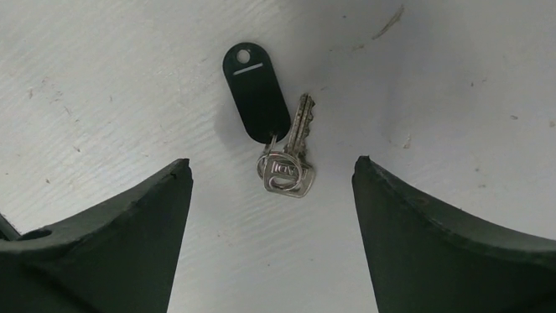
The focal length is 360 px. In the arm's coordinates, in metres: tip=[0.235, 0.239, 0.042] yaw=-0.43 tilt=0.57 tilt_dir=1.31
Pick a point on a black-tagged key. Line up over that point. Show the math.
Black-tagged key: pixel (248, 69)
Where the gripper would land: (277, 143)
Gap right in the picture ≈ -0.013 m
Gap up in the picture ≈ 0.036 m
Picture right, in the arm's axes = (cos(yaw), sin(yaw)) = (cos(-0.43), sin(-0.43)) = (0.909, -0.417)
Picture up, in the arm's axes = (-sin(yaw), cos(yaw)) = (0.417, 0.909)
Move = gap right · picture right + gap up · picture up = -0.013 · (0.909, -0.417) + 0.036 · (0.417, 0.909) = (0.003, 0.038) m
New position = tip + move = (0.235, 0.239) + (0.003, 0.038) = (0.238, 0.277) m
Length of the move = √(0.003² + 0.038²) = 0.038 m
Lined up before moving (within 0.02 m)? 0.038 ≥ 0.02, so no
